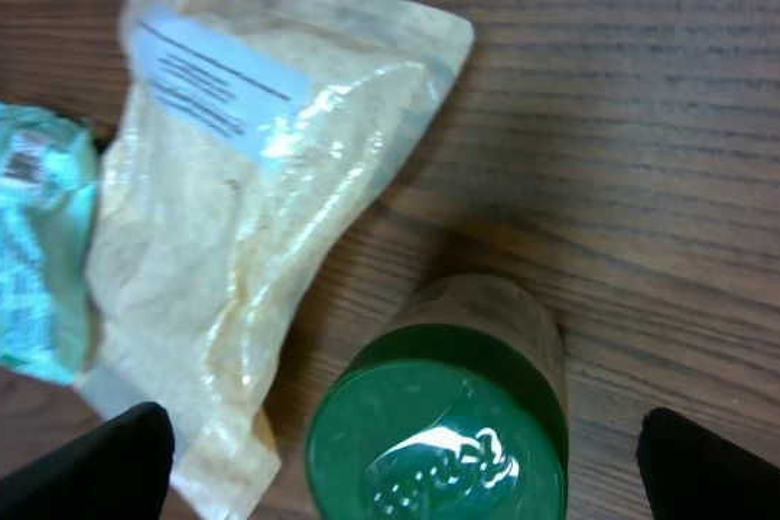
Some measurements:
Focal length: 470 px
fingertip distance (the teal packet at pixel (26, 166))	21.0 cm
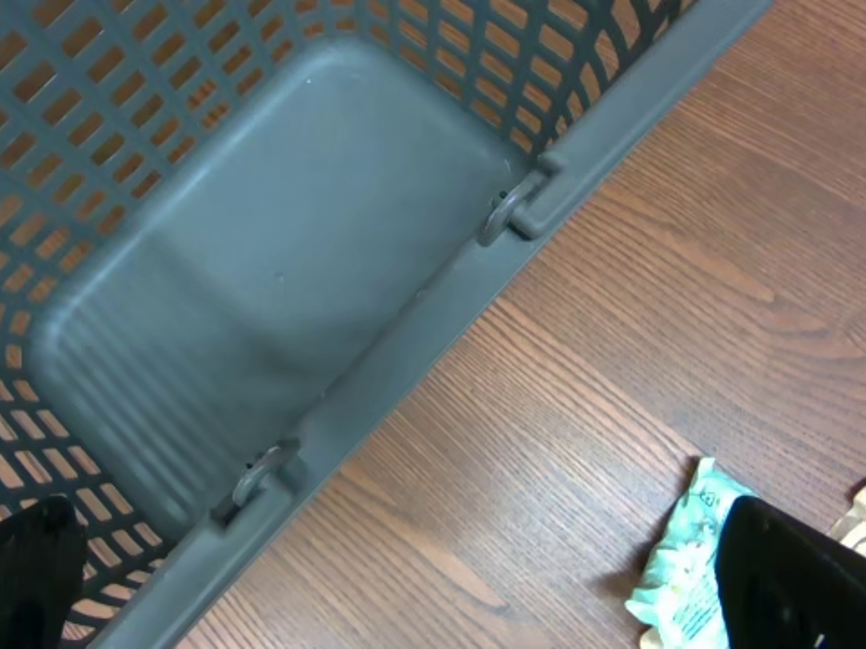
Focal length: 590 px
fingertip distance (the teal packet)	33.2 cm
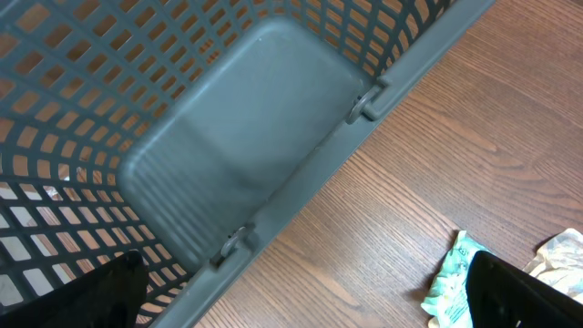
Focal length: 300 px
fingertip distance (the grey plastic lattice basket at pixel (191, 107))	40.7 cm
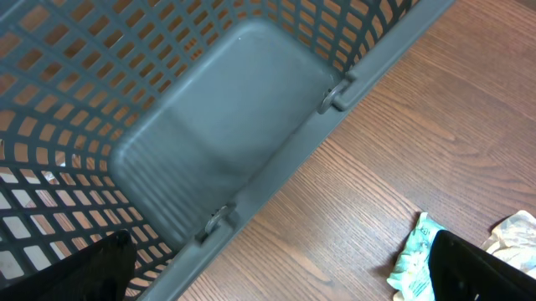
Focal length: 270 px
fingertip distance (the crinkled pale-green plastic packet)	33.3 cm
